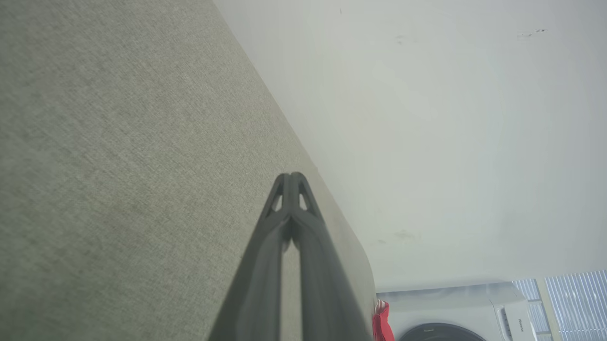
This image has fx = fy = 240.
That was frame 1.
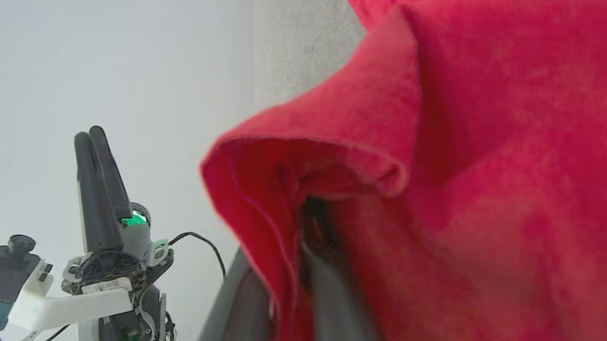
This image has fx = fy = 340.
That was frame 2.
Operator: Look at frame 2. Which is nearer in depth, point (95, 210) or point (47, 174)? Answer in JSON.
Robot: {"answer": "point (95, 210)"}
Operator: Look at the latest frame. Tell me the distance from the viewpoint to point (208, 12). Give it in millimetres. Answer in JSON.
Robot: {"answer_mm": 662}
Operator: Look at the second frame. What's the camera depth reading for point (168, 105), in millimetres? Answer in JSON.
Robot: {"answer_mm": 677}
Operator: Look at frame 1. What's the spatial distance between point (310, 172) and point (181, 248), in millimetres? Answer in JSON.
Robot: {"answer_mm": 300}
